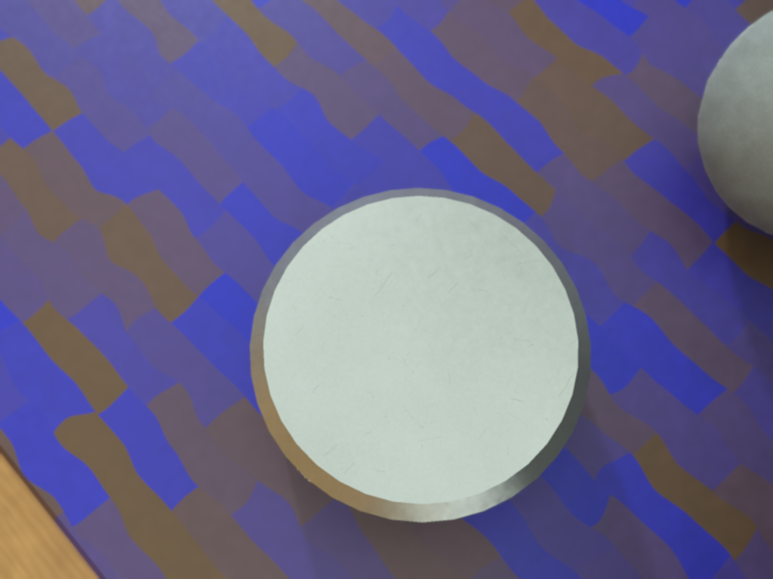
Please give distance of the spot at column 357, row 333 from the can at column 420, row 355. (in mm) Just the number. 16
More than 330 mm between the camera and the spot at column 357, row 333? no
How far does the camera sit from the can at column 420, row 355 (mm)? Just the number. 191
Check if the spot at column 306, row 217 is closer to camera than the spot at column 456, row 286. no
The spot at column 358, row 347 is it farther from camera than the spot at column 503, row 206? no
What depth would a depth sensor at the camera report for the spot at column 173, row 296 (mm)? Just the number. 233
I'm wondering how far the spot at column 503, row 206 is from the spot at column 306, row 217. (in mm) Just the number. 60
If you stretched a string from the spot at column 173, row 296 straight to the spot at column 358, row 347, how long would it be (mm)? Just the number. 70
